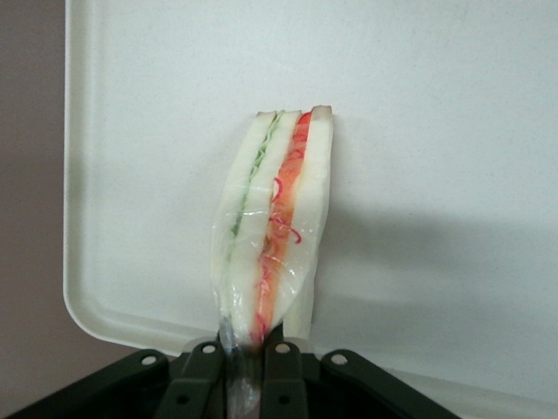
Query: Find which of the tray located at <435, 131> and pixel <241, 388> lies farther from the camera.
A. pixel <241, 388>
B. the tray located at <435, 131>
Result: B. the tray located at <435, 131>
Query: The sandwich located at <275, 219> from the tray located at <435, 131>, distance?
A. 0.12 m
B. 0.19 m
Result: A. 0.12 m
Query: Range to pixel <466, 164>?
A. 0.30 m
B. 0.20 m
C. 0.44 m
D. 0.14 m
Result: B. 0.20 m
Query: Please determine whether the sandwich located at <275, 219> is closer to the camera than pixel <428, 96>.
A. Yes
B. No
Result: A. Yes
